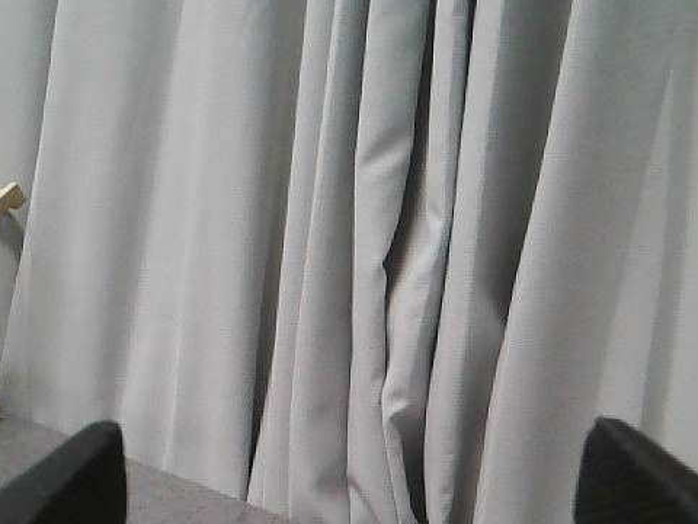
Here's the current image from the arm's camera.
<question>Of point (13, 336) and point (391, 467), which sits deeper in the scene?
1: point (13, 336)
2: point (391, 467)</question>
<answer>1</answer>
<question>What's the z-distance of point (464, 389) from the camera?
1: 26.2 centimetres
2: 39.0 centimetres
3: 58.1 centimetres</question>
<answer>3</answer>
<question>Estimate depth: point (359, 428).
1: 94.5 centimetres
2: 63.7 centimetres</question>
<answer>2</answer>
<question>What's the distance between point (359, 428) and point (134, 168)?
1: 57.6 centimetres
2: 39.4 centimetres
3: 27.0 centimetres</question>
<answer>2</answer>
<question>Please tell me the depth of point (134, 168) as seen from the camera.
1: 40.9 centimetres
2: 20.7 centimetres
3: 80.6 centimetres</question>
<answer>3</answer>
